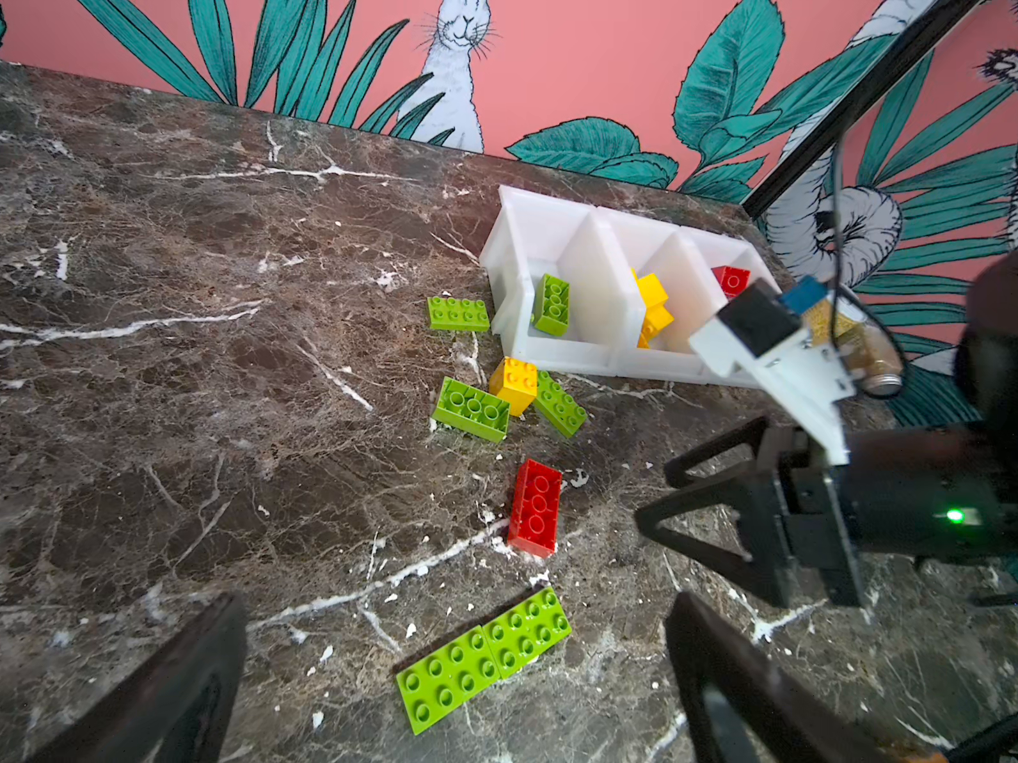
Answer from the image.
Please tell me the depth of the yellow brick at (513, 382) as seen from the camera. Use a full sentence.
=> From the viewpoint of this photo, the yellow brick at (513, 382) is 37.5 cm away.
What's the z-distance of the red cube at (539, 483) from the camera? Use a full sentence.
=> From where the picture was taken, the red cube at (539, 483) is about 35.9 cm away.
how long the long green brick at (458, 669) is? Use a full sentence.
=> The real-world length of the long green brick at (458, 669) comes to approximately 6.2 cm.
